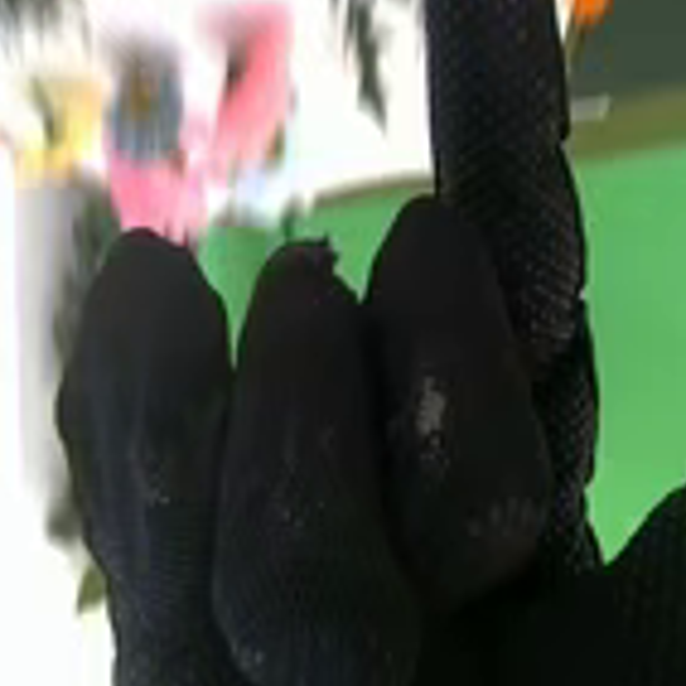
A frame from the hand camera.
Prompt: What depth would a depth sensor at the camera report for the point at x=70, y=306?
A) 10 ft
B) 21 ft
Response: A

Prompt: i need the depth for the point at x=70, y=248
A) 5 ft
B) 10 ft
Response: B

Prompt: Is the point at x=253, y=12 nearer the camera than the point at x=36, y=272 is?
A) No
B) Yes
Response: B

